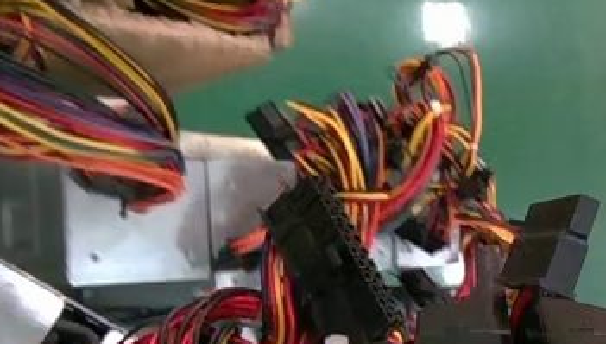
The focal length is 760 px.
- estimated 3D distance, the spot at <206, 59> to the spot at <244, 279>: 13.6 cm.
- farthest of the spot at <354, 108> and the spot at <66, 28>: The spot at <354, 108>.
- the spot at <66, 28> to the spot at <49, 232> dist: 9.7 cm.
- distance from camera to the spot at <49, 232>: 38.2 cm.
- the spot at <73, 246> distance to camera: 37.4 cm.
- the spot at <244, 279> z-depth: 42.6 cm.
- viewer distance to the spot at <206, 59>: 47.6 cm.
